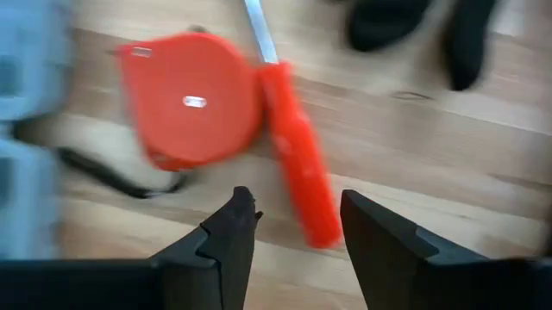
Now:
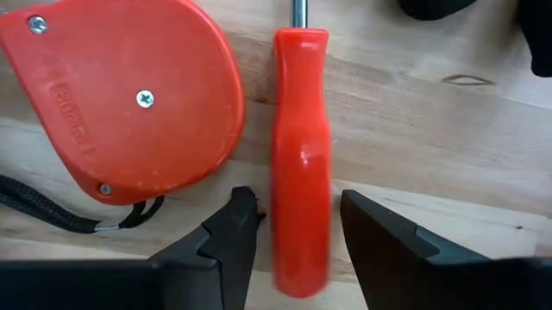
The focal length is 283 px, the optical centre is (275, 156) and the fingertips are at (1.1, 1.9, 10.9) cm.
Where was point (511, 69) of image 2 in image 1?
[442, 88]
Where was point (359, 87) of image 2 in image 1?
[329, 101]
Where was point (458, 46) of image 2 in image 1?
[399, 71]
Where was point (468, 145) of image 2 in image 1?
[416, 145]
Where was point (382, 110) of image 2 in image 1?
[348, 118]
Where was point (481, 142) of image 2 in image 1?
[427, 145]
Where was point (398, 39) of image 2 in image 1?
[353, 65]
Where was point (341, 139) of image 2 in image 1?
[322, 139]
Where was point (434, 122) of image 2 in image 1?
[387, 126]
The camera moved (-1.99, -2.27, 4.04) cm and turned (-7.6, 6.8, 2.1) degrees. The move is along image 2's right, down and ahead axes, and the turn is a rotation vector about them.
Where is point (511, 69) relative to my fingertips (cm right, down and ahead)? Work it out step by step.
In image 1: (442, 88)
Lens distortion: small
With the camera's turn undone = (442, 88) rotated by (7.6, -6.8, -2.1) degrees = (402, 47)
Shift in x = 402 − 511 = -109 px
Pixels from centre = 402 − 275 = 127 px
Depth = (focal length × move right − pixels from centre × move ahead) ÷ shift = (283 × (-1.99) − 127 × 4.04) ÷ (-109) = (-563.17 − 513.08) ÷ (-109) = -1076.25 ÷ (-109) = 9.9 cm
Right of the camera = (x − centre x) × depth ÷ focal length = (511 − 275) × 9.9 ÷ 283 = 8.3 cm
Down from the camera = (y − centre y) × depth ÷ focal length = (69 − 156) × 9.9 ÷ 283 = -3.0 cm
Offset = (right, down, depth) − fingertips = (8.3, -3.0, 9.9) − (1.1, 1.9, 10.9) = (7.2, -4.9, -1.0) cm
Would closing now pinch that exact spot? no
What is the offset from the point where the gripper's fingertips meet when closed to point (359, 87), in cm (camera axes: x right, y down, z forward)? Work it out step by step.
In image 1: (329, 101)
Lens distortion: small
With the camera's turn undone = (329, 101) rotated by (7.6, -6.8, -2.1) degrees = (293, 61)
Shift in x = 293 − 359 = -66 px
Pixels from centre = 293 − 275 = 18 px
Depth = (focal length × move right − pixels from centre × move ahead) ÷ shift = (283 × (-1.99) − 18 × 4.04) ÷ (-66) = (-563.17 − 72.72) ÷ (-66) = -635.89 ÷ (-66) = 9.6 cm
Right of the camera = (x − centre x) × depth ÷ focal length = (359 − 275) × 9.6 ÷ 283 = 2.8 cm
Down from the camera = (y − centre y) × depth ÷ focal length = (87 − 156) × 9.6 ÷ 283 = -2.3 cm
Offset = (right, down, depth) − fingertips = (2.8, -2.3, 9.6) − (1.1, 1.9, 10.9) = (1.7, -4.2, -1.3) cm
Would closing now pinch that exact spot? no
